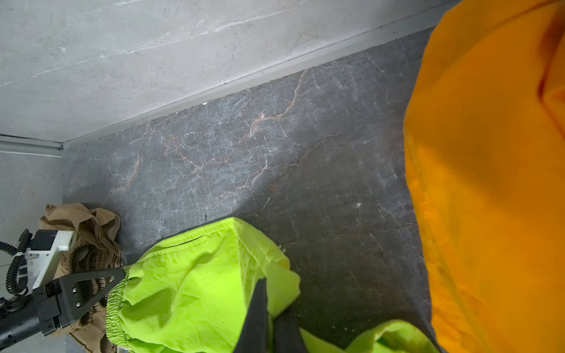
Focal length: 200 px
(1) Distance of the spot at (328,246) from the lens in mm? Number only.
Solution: 233
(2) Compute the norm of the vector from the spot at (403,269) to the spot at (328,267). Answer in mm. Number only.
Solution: 75
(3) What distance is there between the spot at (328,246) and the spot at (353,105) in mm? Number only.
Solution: 155
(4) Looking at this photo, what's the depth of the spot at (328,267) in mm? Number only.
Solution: 233
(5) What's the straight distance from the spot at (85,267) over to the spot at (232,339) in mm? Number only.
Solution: 364
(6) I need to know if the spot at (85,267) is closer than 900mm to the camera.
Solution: Yes.
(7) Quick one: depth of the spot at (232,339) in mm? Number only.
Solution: 264
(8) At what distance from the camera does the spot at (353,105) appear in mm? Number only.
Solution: 224
